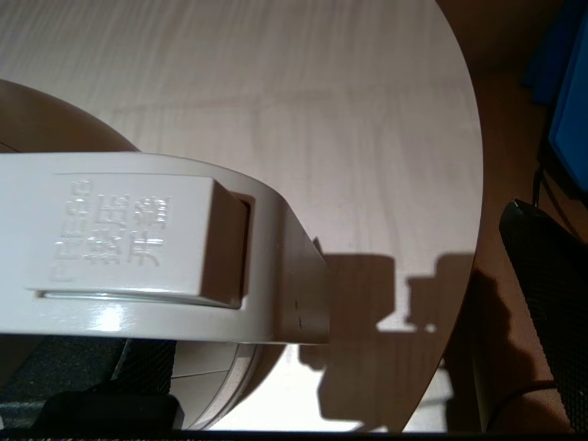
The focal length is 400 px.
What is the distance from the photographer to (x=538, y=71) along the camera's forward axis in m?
0.50

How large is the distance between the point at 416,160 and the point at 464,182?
0.106ft

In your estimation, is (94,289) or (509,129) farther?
(509,129)

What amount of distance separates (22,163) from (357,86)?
0.24 m

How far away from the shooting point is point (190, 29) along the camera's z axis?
30.8cm

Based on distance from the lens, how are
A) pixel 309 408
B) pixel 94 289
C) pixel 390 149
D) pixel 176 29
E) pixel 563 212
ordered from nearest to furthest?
pixel 94 289, pixel 309 408, pixel 390 149, pixel 176 29, pixel 563 212

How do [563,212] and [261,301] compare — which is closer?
[261,301]

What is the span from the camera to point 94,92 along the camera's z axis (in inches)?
12.25

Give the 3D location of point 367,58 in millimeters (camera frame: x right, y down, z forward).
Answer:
(52, -113, 273)

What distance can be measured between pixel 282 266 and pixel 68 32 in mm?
357

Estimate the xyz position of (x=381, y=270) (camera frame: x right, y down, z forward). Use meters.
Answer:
(0.051, 0.029, 0.226)

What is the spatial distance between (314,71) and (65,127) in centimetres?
20.3

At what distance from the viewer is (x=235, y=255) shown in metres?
0.06

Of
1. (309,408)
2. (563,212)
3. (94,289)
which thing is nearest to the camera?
(94,289)

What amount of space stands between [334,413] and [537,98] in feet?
1.64

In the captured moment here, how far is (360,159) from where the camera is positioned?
0.25 m

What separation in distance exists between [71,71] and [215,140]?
141 mm

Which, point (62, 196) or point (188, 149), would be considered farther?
point (188, 149)

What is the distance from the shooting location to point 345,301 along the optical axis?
0.740 ft

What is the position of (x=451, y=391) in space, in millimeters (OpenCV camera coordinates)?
(185, 201, 449)

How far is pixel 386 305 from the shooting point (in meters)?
0.22

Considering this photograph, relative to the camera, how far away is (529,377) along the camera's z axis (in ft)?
1.44

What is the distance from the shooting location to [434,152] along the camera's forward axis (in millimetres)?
241
